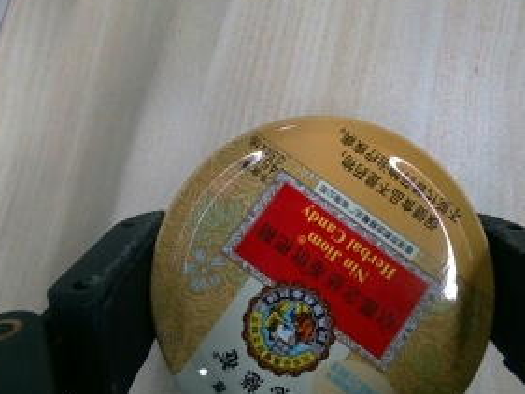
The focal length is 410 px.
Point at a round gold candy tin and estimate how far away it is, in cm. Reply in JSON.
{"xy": [324, 273], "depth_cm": 8.4}
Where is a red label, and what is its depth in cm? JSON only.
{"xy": [303, 249], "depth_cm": 8.5}
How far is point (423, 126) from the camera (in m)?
0.112
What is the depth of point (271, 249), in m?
0.085
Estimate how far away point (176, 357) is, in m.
0.072
